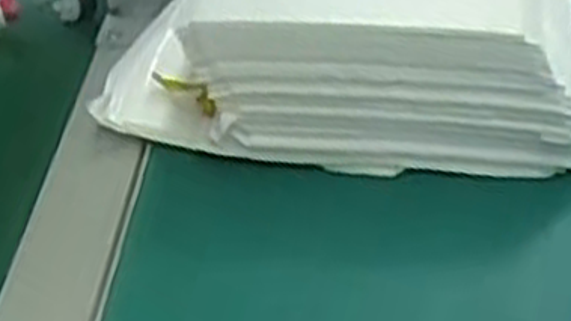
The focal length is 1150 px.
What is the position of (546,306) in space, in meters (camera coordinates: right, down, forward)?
(0.105, 0.059, 0.474)

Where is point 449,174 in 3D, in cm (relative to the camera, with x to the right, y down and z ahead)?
(6.8, 0.6, 48.6)

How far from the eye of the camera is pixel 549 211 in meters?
0.485

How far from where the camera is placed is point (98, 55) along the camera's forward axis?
0.581 metres

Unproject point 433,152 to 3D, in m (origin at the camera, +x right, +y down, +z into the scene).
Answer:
(0.061, -0.003, 0.483)

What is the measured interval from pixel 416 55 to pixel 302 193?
0.075 meters

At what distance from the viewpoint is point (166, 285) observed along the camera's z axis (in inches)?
17.72

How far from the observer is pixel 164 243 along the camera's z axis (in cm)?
46.1

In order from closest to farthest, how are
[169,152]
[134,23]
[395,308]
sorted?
1. [395,308]
2. [169,152]
3. [134,23]

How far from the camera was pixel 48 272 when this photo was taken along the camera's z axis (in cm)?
44.8

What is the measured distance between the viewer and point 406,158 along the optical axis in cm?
48.5

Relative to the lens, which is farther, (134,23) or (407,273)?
(134,23)

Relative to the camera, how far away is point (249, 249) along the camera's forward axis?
459 mm

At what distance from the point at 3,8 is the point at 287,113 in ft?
0.656

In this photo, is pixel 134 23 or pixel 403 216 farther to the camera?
pixel 134 23

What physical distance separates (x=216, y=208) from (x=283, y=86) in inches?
2.28

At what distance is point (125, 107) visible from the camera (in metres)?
0.511

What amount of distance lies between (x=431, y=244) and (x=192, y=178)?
106 mm

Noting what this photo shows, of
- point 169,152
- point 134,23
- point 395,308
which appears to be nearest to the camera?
point 395,308

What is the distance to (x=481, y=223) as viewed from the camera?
0.481m

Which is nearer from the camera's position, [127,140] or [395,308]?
[395,308]

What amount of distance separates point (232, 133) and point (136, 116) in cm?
5.0

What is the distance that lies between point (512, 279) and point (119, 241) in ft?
0.526
